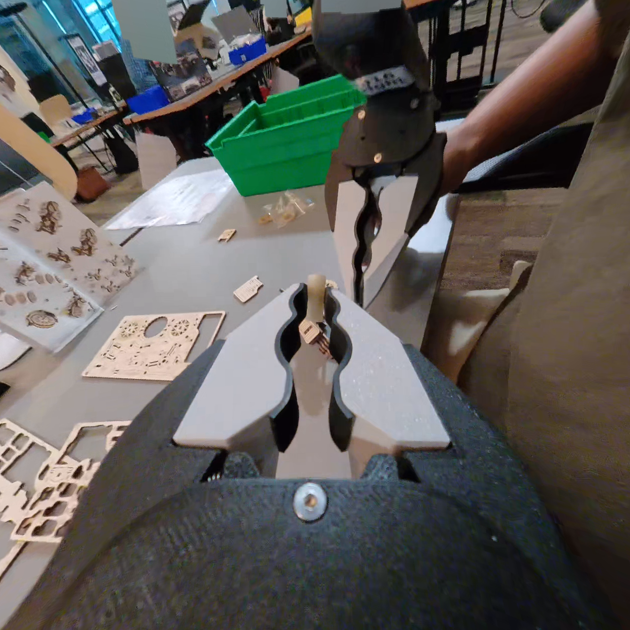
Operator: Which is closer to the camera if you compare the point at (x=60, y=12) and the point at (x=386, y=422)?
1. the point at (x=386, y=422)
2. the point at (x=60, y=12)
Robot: 1
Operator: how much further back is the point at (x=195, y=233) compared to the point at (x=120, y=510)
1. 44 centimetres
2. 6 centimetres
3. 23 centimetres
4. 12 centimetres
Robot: 1
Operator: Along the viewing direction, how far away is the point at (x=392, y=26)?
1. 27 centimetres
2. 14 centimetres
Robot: 2
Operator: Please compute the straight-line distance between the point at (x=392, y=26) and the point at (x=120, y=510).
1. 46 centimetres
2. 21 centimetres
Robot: 2
